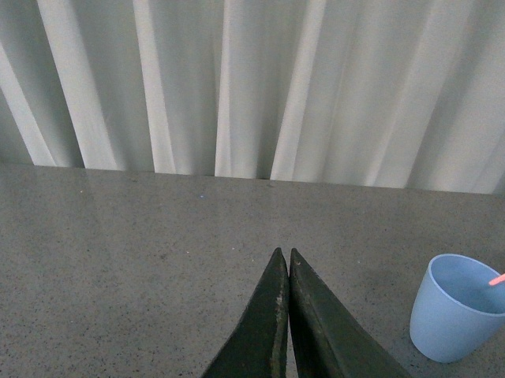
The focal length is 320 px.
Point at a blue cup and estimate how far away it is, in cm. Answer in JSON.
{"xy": [454, 316], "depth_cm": 29.2}
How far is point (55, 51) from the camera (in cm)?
55.1
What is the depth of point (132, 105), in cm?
62.5
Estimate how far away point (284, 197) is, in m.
0.623
